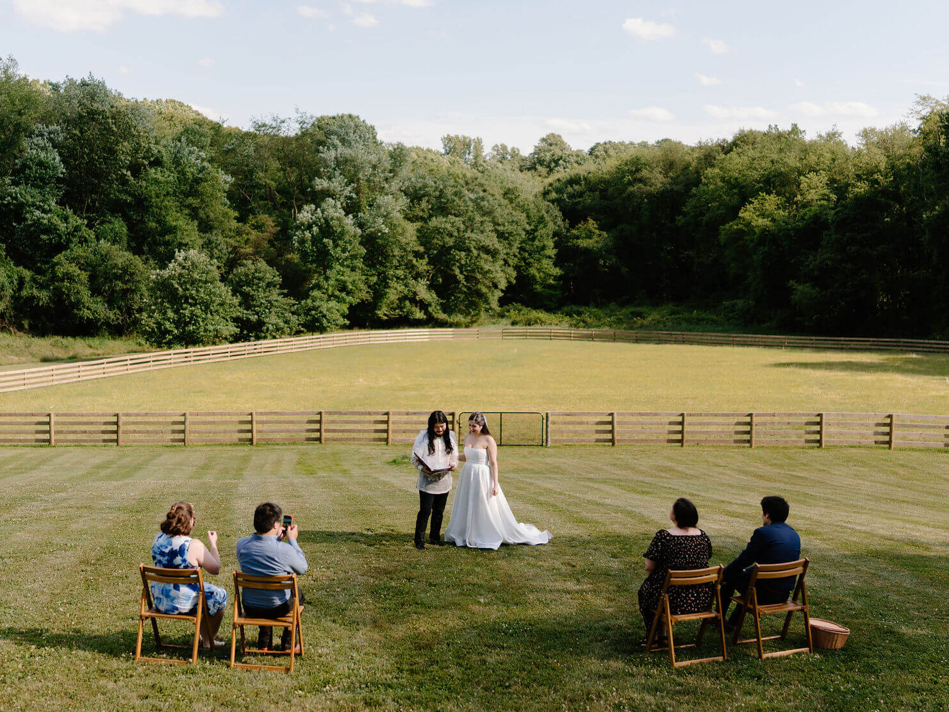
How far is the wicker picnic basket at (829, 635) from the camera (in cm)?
683.2
